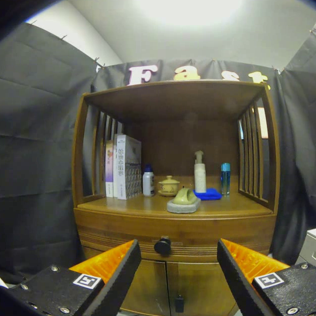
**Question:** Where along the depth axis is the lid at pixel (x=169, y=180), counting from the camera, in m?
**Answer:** 0.596

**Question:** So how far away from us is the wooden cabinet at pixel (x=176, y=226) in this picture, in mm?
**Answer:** 338

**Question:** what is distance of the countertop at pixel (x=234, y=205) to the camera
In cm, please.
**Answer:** 39.4

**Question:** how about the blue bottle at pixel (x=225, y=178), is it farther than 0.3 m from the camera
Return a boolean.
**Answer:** true

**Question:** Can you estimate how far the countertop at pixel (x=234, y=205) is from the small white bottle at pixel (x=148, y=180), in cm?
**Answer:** 32.0

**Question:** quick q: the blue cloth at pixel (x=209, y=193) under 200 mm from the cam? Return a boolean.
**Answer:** false

